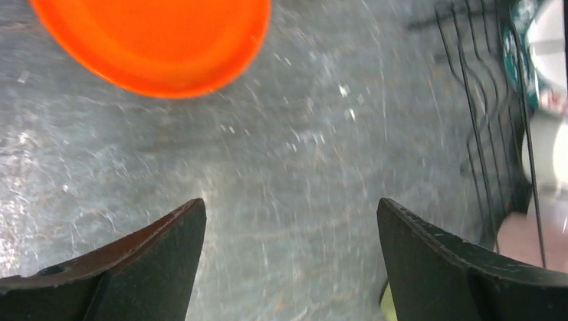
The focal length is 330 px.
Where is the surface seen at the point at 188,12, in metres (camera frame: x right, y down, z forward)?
(-0.068, -0.106, 0.240)

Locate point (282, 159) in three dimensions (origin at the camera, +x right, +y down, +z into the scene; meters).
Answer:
(-0.001, -0.001, 0.297)

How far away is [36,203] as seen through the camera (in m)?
0.218

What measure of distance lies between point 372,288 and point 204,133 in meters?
0.257

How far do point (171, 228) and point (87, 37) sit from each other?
0.166 meters

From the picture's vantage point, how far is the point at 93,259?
0.281 feet

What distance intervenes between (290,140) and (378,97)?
11.1 centimetres

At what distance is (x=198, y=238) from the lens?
14.0 centimetres

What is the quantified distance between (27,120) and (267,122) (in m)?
0.164

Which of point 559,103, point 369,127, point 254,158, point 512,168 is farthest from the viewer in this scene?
point 512,168

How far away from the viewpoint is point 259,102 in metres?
0.281

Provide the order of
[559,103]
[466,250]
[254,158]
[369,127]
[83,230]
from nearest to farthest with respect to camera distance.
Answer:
[466,250] → [83,230] → [254,158] → [369,127] → [559,103]

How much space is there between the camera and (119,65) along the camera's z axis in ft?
0.726

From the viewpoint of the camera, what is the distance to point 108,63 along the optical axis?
8.54 inches

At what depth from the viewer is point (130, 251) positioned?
0.089 metres

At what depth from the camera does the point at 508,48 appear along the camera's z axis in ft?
1.380

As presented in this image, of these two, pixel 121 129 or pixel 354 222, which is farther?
pixel 354 222

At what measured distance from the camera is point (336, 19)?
0.306 m

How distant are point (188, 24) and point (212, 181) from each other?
0.119 m

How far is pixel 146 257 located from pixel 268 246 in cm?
21.8

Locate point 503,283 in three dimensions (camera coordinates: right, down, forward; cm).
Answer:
(4.2, 2.3, 6.0)

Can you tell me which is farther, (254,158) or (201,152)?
(254,158)

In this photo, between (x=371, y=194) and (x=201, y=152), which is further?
(x=371, y=194)
